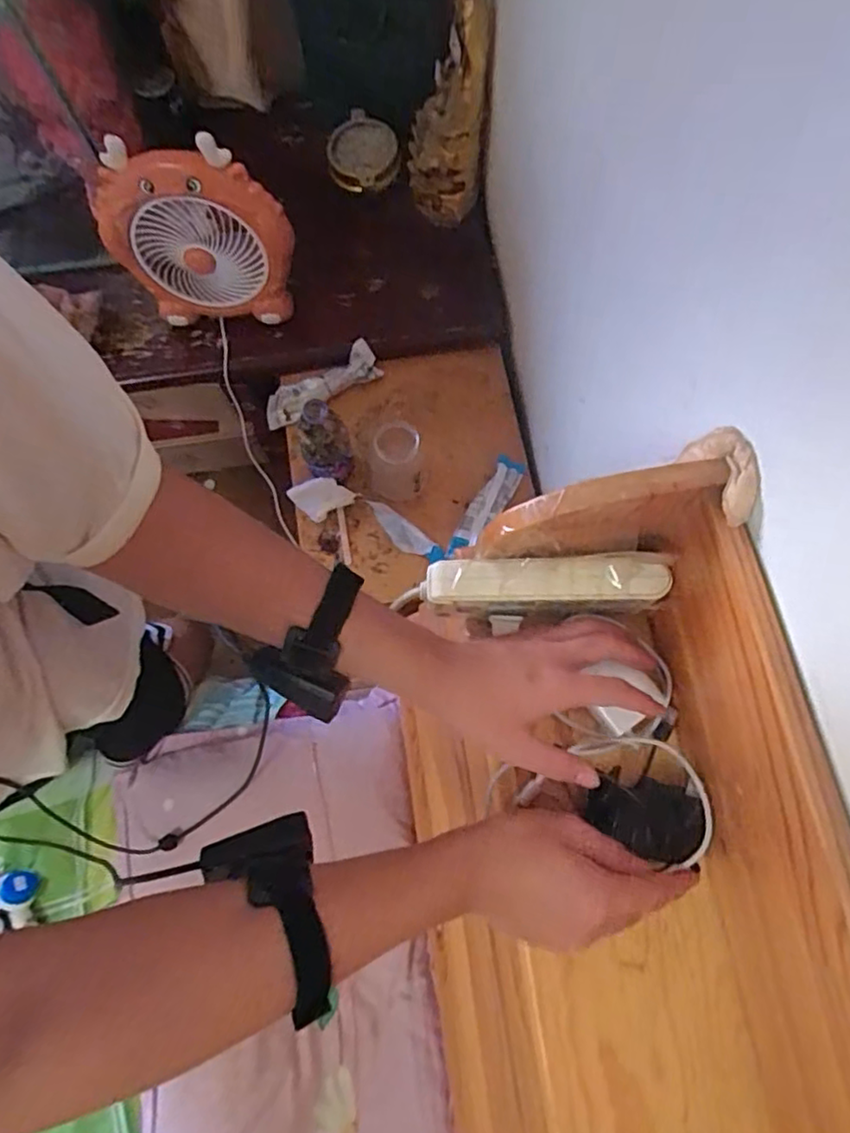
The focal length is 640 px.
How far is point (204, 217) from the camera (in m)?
0.866
